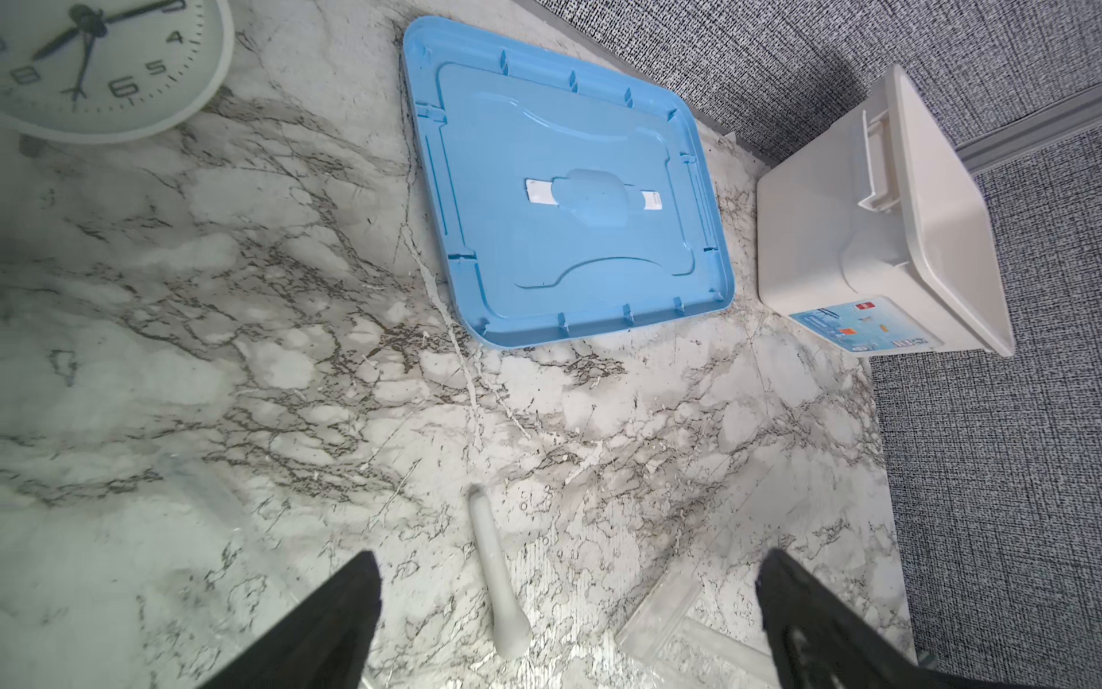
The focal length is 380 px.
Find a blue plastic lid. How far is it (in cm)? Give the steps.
Location: (579, 228)
Edges: (542, 49), (601, 332)
Span in the image = √((601 - 542)² + (332 - 49)²) = 289 px
Physical span ≈ 24.6 cm
Depth = focal length × physical span / span in the image = 380 × 24.6 / 289 = 32.3 cm
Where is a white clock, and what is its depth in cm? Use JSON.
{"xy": [112, 68], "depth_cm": 17.3}
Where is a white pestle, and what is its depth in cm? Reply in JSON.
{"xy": [511, 623], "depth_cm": 24.6}
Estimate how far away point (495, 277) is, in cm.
29.5
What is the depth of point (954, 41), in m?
0.462
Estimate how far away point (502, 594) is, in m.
0.251
